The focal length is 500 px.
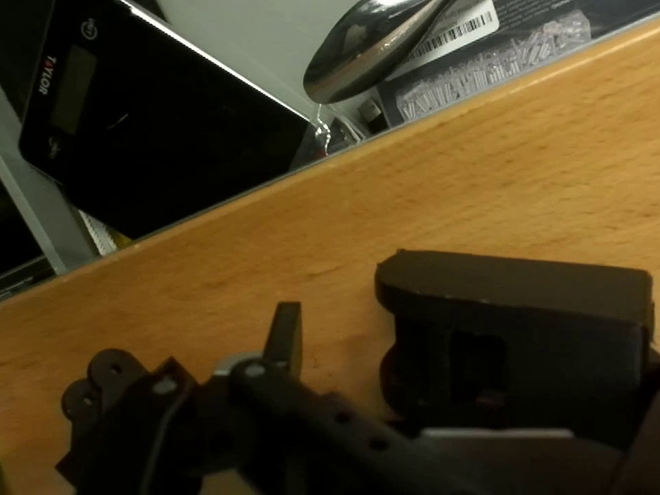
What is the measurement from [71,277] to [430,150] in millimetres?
190

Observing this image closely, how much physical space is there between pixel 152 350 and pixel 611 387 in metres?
0.208

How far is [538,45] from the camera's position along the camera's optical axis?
0.847 feet

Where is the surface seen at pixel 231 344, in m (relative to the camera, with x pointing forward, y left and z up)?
(0.238, 0.046, -0.046)

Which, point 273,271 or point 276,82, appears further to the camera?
point 276,82

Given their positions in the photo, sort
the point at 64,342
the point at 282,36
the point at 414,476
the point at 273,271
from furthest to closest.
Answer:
the point at 282,36, the point at 64,342, the point at 273,271, the point at 414,476

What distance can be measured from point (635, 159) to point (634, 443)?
104 mm

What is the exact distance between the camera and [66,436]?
307 mm

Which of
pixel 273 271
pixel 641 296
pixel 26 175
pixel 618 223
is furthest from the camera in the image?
pixel 26 175

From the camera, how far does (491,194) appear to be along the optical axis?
174 millimetres

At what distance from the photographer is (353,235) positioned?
197 millimetres

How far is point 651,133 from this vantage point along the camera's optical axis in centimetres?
15.2

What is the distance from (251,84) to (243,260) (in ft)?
0.492

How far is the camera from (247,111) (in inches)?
12.75

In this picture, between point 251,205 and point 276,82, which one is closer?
point 251,205

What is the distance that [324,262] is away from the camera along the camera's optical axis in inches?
8.11

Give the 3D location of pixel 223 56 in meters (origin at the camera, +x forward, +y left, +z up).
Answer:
(0.351, 0.074, 0.132)

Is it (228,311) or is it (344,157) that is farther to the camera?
(228,311)

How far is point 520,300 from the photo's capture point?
5.33 inches

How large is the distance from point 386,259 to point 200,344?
115 millimetres

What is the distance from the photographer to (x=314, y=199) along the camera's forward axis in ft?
0.647

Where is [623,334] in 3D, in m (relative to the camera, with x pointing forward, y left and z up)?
(0.121, -0.072, -0.021)

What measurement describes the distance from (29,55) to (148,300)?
0.244 m
